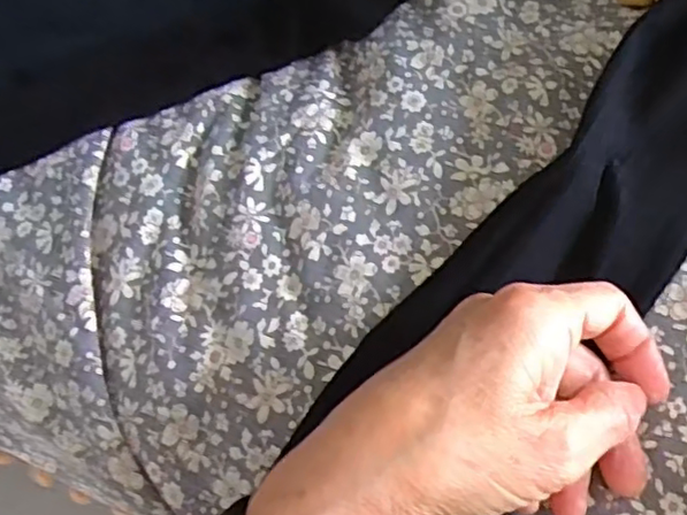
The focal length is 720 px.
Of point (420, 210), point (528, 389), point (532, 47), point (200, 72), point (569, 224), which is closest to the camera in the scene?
point (528, 389)

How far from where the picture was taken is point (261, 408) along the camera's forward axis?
0.309 metres

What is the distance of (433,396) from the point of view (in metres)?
0.214

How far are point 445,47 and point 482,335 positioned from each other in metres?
0.182

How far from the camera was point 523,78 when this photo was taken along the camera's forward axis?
33.6 cm

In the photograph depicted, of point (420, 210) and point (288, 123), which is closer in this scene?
point (420, 210)

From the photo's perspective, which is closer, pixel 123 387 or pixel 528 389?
pixel 528 389

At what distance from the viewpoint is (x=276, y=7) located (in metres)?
0.374

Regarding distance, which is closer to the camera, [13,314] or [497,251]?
[497,251]

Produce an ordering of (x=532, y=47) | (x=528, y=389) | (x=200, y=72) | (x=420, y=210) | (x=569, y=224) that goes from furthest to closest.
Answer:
(x=200, y=72) → (x=532, y=47) → (x=420, y=210) → (x=569, y=224) → (x=528, y=389)

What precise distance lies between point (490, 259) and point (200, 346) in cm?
13.5

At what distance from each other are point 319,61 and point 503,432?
0.241 meters

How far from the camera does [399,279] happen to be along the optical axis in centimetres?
30.7

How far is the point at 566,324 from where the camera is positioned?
22.8 centimetres

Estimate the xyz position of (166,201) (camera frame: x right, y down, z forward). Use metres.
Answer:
(-0.083, -0.027, 0.360)

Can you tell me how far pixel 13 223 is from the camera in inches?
14.87

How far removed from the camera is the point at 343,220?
32.3cm

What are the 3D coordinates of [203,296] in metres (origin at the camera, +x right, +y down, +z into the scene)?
(-0.062, 0.018, 0.337)

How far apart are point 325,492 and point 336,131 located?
192mm

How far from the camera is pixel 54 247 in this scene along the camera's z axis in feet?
1.193

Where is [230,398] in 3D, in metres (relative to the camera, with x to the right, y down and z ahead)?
(-0.047, 0.061, 0.318)

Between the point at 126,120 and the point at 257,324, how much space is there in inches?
5.65

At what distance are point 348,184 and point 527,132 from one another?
3.33 inches
